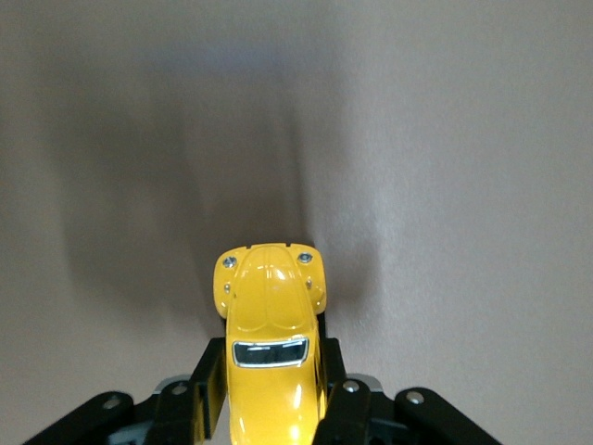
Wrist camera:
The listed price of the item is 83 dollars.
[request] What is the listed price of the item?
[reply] The listed price of the item is 83 dollars.
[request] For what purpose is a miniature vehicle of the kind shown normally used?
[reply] Play or display as a collectible
[request] Length of the straight line joining the car at (x=270, y=343) and the spot at (x=498, y=232)?
[reply] About 0.112 metres, straight-line.
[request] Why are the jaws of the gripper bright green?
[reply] The jaws of the gripper are not green; they are black.
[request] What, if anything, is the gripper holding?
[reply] The gripper is holding a toy car between its jaws.
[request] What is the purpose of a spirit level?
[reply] A spirit level is used to check whether a surface is perfectly horizontal or vertical.
[request] Tell me the distance between the spot at (x=163, y=240) and the spot at (x=462, y=185).
[reply] About 0.135 metres, straight-line.
